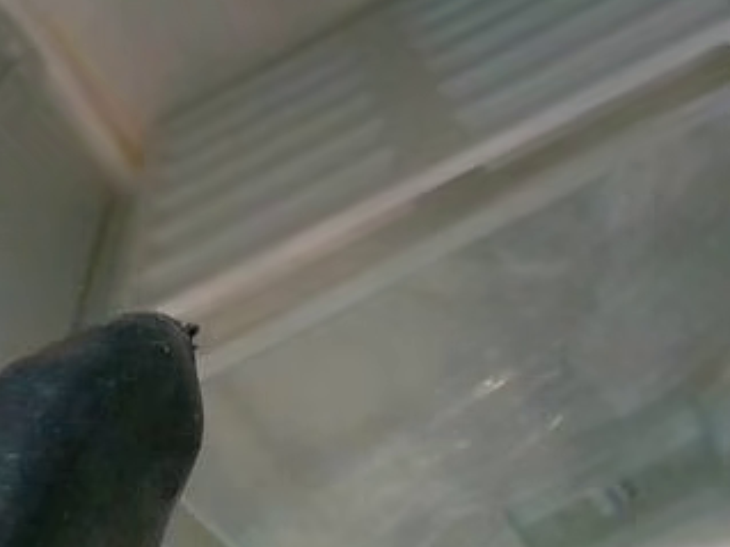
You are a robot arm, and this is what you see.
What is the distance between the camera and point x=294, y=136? Its depth is about 43.5 centimetres.
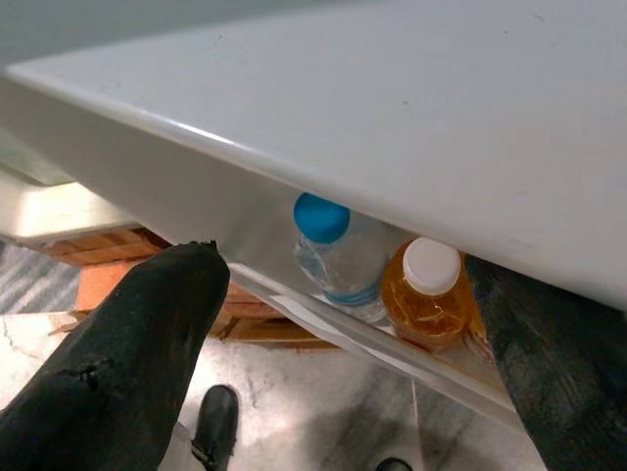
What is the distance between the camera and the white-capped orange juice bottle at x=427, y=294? Its depth is about 21.6 centimetres.
